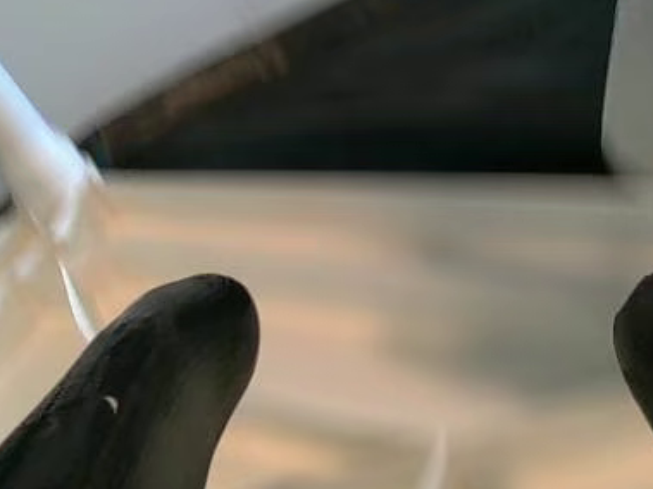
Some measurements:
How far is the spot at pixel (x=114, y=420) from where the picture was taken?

It's about 6.6 cm away.

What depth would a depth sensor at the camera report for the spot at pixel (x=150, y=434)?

6.9 cm from the camera.

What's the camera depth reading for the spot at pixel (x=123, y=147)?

Its depth is about 49.0 cm.

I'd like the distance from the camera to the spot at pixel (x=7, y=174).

44.0 cm, roughly.

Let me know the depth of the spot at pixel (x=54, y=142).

Maybe 44.3 cm.

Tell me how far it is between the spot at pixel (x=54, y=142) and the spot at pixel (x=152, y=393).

approx 40.9 cm

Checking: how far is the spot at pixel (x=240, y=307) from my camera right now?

The spot at pixel (x=240, y=307) sits about 9.7 cm away.

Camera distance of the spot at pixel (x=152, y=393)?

Estimated at 7.1 cm.

